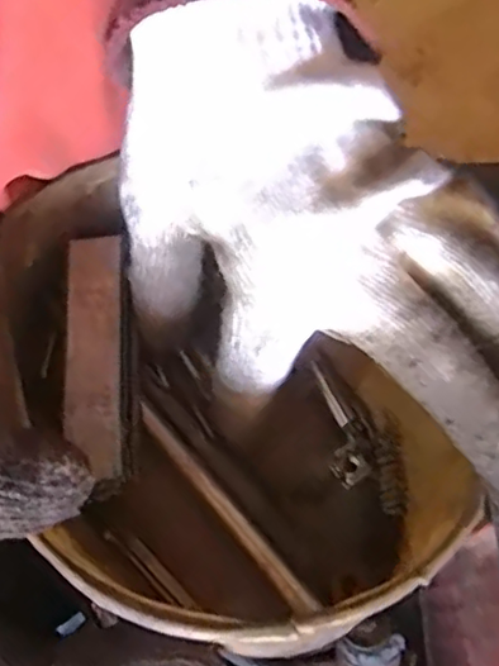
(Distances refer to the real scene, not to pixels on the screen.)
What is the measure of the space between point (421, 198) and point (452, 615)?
35.4 centimetres

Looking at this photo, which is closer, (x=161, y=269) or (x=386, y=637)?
(x=161, y=269)

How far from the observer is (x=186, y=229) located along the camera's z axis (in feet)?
0.833

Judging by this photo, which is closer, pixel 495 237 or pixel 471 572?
pixel 495 237

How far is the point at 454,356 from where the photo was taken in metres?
0.230

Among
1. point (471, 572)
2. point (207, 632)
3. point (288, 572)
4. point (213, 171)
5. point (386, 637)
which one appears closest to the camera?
point (207, 632)

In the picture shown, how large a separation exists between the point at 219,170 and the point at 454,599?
39.1 cm

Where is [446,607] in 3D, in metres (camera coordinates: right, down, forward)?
(0.136, 0.190, 0.512)

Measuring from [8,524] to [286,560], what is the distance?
3.83 inches

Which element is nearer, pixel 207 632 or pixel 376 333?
pixel 207 632

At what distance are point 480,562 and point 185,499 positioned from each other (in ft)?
0.904

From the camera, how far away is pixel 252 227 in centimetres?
22.5

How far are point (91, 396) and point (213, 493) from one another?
2.22 inches

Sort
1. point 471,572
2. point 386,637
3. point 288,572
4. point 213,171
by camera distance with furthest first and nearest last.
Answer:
point 471,572
point 386,637
point 288,572
point 213,171

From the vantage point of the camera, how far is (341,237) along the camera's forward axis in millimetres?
234

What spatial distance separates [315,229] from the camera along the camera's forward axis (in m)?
0.228

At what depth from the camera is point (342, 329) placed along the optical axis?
246 mm

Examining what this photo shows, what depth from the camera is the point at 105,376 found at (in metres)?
0.275

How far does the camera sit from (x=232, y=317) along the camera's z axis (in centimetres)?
24.4

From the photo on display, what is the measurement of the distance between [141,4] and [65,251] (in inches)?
4.38

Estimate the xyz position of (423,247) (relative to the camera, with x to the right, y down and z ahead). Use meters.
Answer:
(0.057, -0.028, 0.244)

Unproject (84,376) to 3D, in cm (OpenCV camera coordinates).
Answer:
(-6.1, 1.6, 27.5)

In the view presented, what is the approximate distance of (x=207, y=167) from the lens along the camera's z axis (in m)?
0.230
